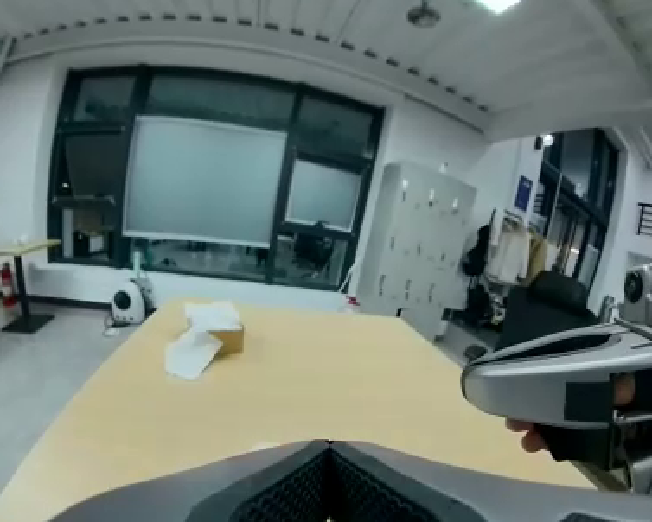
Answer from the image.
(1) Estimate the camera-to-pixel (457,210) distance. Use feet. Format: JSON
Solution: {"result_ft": 7.7}
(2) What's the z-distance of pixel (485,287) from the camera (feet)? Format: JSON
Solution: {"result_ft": 9.7}
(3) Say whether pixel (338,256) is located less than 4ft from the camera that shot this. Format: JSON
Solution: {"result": false}
